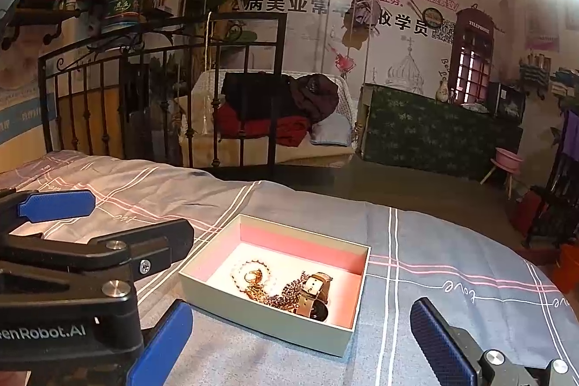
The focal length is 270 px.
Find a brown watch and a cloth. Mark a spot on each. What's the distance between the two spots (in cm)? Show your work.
Brown watch: at (316, 288), depth: about 27.8 cm
Cloth: at (333, 131), depth: about 158.8 cm
Gap across the image: about 65.0 cm
Depth gap = 158.8 - 27.8 = 131.0 cm
Distance = sqrt(gap across the image^2 + depth gap^2) = sqrt(65.0^2 + 131.0^2) = 146.2 cm
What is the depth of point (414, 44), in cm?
222.4
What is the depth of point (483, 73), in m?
2.239
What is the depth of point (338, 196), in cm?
179.1
